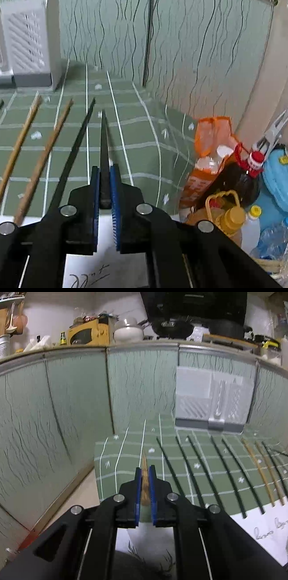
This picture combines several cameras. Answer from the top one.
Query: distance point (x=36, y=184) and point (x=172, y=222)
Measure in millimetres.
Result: 177
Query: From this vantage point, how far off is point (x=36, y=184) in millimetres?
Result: 196
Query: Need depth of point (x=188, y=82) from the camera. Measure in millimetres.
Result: 672
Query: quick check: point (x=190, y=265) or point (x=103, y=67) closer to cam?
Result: point (x=190, y=265)
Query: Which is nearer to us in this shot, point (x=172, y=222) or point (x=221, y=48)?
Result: point (x=172, y=222)
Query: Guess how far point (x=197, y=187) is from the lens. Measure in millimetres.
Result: 564
